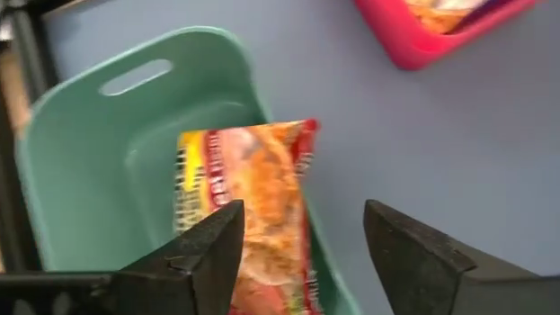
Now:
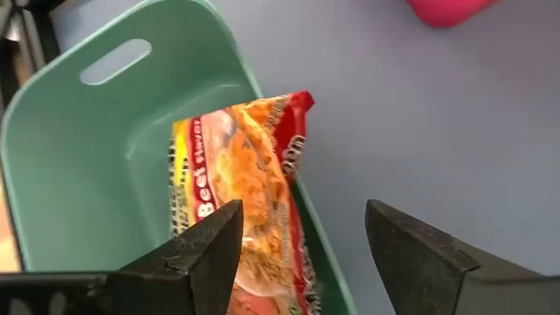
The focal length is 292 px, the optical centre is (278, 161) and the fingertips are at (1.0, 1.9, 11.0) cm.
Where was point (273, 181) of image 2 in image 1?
[288, 189]
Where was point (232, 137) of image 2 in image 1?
[253, 152]
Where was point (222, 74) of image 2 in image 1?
[228, 94]
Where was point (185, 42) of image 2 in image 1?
[203, 66]
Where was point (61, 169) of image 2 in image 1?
[71, 172]
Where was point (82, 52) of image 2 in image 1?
[108, 68]
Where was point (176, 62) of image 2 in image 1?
[190, 81]
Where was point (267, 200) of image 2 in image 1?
[282, 204]
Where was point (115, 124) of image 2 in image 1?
[120, 132]
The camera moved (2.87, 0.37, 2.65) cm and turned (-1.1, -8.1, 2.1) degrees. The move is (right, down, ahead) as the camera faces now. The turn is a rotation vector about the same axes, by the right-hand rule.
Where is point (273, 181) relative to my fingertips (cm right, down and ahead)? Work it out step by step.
In image 1: (288, 189)
Lens distortion: small
Without the rotation = (288, 189) rotated by (1.1, 8.1, -2.1) degrees = (331, 183)
Disparity in x = 331 - 273 = 58 px
Pixels from centre = 331 - 278 = 53 px
Depth = (focal length × move right - pixels from centre × move ahead) / disparity = (292 × 2.87 - 53 × 2.65) / 58 = (838.04 - 140.45) / 58 = 697.59 / 58 = 12.0 cm
Right of the camera = (x - centre x) × depth / focal length = (273 - 278) × 12.0 / 292 = -0.2 cm
Down from the camera = (y - centre y) × depth / focal length = (181 - 161) × 12.0 / 292 = 0.8 cm
Offset = (right, down, depth) - fingertips = (-0.2, 0.8, 12.0) - (1.0, 1.9, 11.0) = (-1.2, -1.1, 1.0) cm
If I closed now, would that point be between the fingertips? maybe
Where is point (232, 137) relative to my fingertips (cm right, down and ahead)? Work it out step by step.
In image 1: (253, 152)
Lens distortion: small
Without the rotation = (253, 152) rotated by (1.1, 8.1, -2.1) degrees = (294, 147)
Disparity in x = 294 - 232 = 62 px
Pixels from centre = 294 - 278 = 16 px
Depth = (focal length × move right - pixels from centre × move ahead) / disparity = (292 × 2.87 - 16 × 2.65) / 62 = (838.04 - 42.4) / 62 = 795.64 / 62 = 12.8 cm
Right of the camera = (x - centre x) × depth / focal length = (232 - 278) × 12.8 / 292 = -2.0 cm
Down from the camera = (y - centre y) × depth / focal length = (137 - 161) × 12.8 / 292 = -1.1 cm
Offset = (right, down, depth) - fingertips = (-2.0, -1.1, 12.8) - (1.0, 1.9, 11.0) = (-3.0, -3.0, 1.8) cm
If I closed now, would that point be between the fingertips? no
